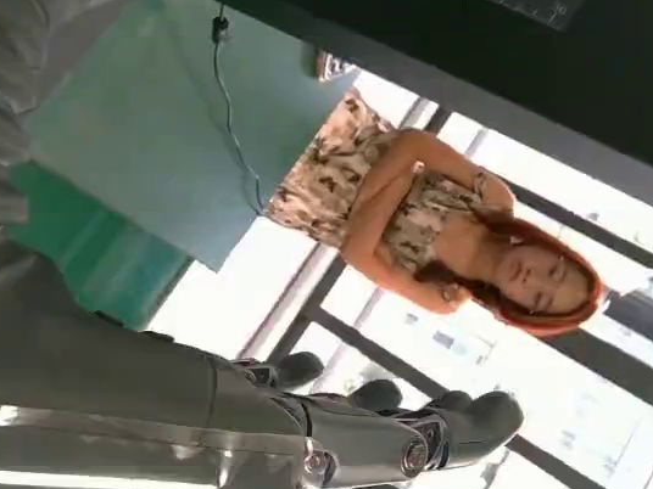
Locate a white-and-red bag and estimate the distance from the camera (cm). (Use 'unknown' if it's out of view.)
unknown
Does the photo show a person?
Yep.
